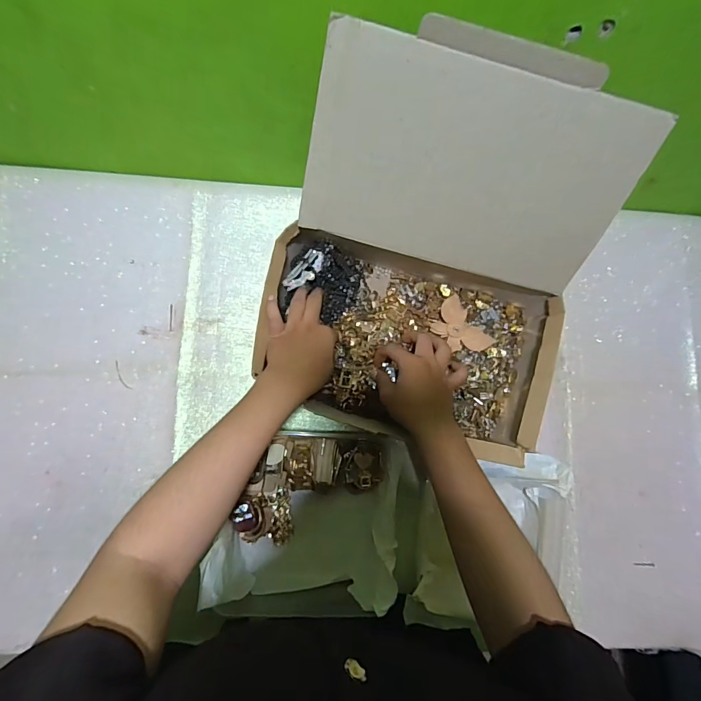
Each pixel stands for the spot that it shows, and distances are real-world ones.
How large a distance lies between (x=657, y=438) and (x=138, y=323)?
0.72 metres

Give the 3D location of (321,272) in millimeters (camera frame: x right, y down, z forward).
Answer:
(-35, -94, 493)

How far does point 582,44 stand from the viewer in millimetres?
358

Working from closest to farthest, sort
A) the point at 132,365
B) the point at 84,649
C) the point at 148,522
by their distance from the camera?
the point at 84,649 → the point at 148,522 → the point at 132,365

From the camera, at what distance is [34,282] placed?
1.775ft

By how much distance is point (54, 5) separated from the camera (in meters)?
0.34

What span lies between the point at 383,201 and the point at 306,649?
43.8 cm

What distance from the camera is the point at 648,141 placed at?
365 millimetres

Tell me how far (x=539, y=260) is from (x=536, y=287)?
0.109 feet

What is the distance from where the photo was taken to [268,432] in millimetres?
387

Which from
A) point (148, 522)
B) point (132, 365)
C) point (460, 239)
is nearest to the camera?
point (148, 522)

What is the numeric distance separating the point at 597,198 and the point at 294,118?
0.32 meters

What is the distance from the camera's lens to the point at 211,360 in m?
0.54

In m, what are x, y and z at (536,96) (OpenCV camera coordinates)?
(0.163, -0.222, 0.360)

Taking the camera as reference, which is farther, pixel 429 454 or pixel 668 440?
pixel 668 440

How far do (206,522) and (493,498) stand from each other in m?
0.26

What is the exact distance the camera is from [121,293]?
549mm

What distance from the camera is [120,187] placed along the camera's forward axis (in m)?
0.57

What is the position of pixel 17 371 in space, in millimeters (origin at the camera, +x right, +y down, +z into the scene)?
(-425, 27, 523)

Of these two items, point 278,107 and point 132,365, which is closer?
point 278,107

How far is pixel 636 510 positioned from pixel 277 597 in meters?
0.48

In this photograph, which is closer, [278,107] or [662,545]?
[278,107]

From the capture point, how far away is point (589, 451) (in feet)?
1.88
